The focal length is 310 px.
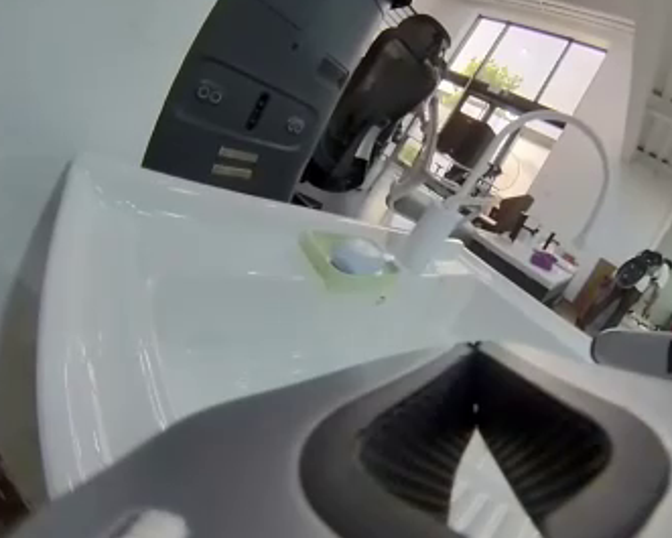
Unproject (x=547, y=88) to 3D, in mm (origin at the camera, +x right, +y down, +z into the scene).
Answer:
(3520, -3173, 3841)

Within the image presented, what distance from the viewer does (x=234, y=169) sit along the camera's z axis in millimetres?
684

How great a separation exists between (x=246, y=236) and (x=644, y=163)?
19.225 feet

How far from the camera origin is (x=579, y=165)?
3.598m

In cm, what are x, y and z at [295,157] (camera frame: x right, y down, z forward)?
(-11.5, -27.9, 78.8)

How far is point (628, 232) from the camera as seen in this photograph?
3.354m

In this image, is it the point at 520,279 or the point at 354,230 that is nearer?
the point at 354,230

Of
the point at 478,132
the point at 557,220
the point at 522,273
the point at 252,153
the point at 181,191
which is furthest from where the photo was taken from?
the point at 557,220

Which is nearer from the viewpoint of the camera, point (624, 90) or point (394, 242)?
point (394, 242)

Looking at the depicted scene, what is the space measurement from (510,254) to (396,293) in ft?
3.090

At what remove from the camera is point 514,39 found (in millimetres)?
4150

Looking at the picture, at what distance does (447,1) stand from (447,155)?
199.95 inches

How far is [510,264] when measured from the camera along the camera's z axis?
114.0 centimetres

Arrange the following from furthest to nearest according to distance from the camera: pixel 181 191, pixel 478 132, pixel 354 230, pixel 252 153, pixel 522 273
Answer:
pixel 478 132, pixel 522 273, pixel 252 153, pixel 354 230, pixel 181 191

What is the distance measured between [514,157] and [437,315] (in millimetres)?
5237

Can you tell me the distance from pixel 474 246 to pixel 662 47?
9.421 feet

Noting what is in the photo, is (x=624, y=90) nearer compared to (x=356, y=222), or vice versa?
(x=356, y=222)

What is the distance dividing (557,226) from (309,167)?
4412mm

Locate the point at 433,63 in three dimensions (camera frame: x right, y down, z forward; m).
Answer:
(0.354, -0.863, 1.065)

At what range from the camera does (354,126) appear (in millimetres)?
1195

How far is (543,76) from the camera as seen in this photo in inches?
151.47

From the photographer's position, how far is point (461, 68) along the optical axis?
195.95 inches

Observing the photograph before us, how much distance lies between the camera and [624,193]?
3.353m
